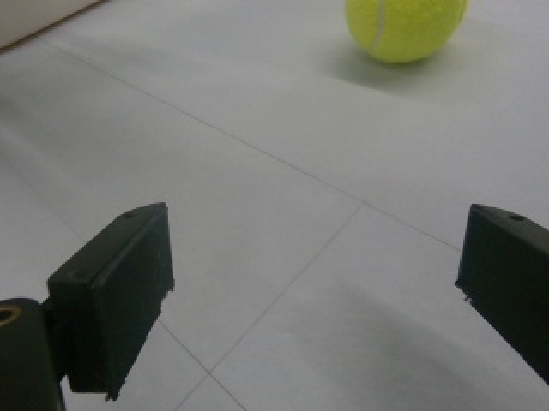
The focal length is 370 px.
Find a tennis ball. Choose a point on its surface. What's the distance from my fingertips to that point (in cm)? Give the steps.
Where the fingertips would meet: at (310, 227), depth ~ 11.2 cm
Tennis ball: at (400, 29), depth ~ 19.4 cm
Ahead = object depth - fingertip depth = 19.4 - 11.2 = 8.2 cm
Right of the fingertips ~ 5.4 cm
Down from the fingertips ~ -9.8 cm
Distance = sqrt(ahead**2 + right**2 + down**2) = sqrt(8.2**2 + 5.4**2 + (-9.8)**2) = 13.9 cm
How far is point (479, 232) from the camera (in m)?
0.079
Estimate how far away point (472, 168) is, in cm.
16.9
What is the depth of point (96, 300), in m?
0.065
